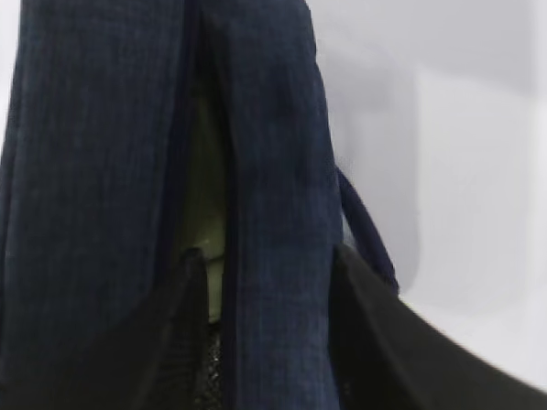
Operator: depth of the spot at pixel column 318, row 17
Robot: 30.3 cm
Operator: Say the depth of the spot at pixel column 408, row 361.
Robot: 7.1 cm
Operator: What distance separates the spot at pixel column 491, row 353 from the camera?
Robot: 22.7 cm
